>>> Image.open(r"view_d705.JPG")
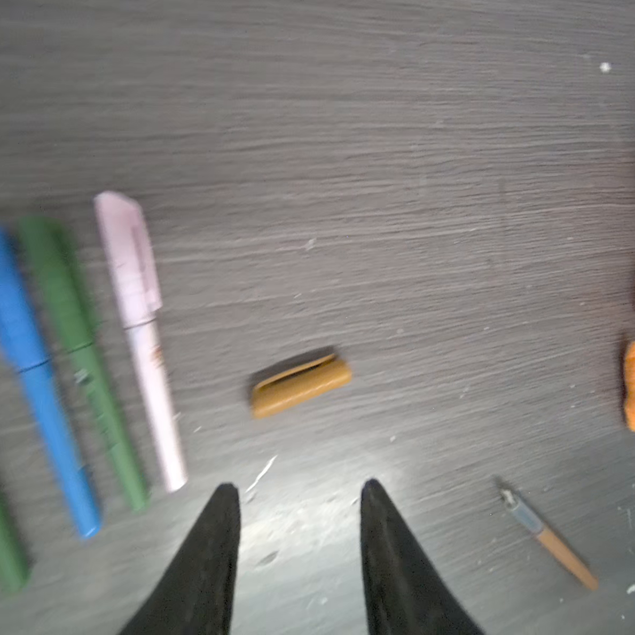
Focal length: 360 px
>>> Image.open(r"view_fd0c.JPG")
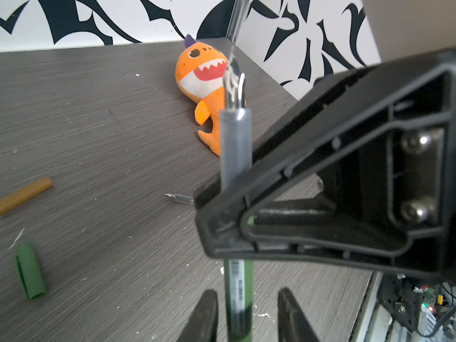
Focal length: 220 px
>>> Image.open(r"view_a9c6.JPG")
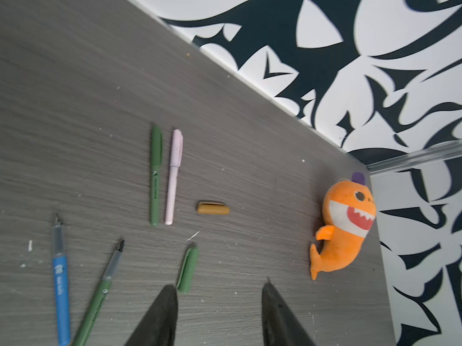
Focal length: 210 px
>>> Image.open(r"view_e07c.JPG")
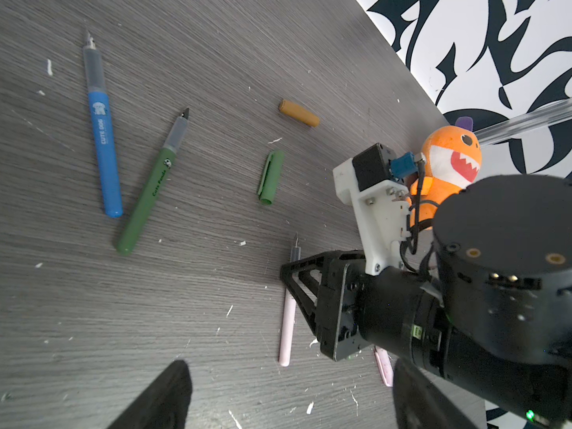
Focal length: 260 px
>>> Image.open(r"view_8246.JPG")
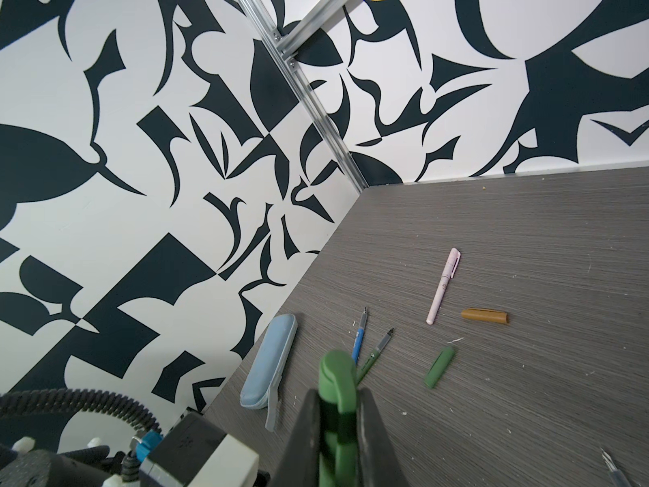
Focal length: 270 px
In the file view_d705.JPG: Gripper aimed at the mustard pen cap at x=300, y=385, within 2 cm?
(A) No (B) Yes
A
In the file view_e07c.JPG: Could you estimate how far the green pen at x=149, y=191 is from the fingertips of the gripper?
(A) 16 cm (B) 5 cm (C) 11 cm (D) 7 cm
A
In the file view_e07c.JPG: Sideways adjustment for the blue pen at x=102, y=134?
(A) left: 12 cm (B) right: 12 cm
A
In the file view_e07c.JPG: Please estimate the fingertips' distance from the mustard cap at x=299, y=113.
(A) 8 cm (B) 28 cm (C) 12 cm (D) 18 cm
B
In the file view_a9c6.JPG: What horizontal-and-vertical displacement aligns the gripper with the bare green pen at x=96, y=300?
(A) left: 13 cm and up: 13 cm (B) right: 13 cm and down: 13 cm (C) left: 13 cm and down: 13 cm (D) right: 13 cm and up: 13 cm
C
